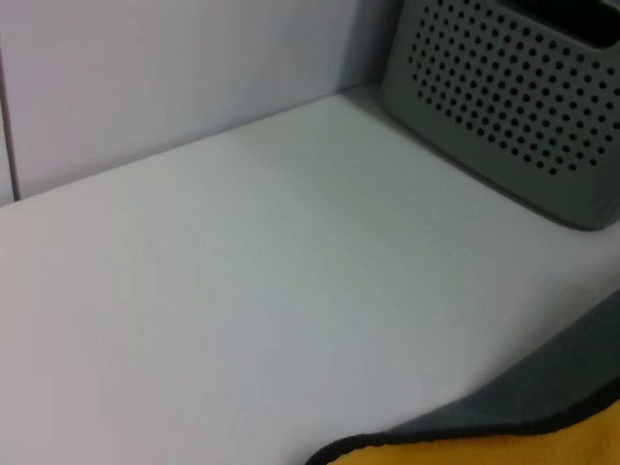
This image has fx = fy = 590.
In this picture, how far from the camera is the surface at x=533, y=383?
0.332 meters
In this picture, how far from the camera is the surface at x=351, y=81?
0.540 meters
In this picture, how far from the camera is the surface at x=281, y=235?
0.382 meters
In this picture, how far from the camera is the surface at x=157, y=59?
0.367 meters
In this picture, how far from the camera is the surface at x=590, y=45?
0.380 meters
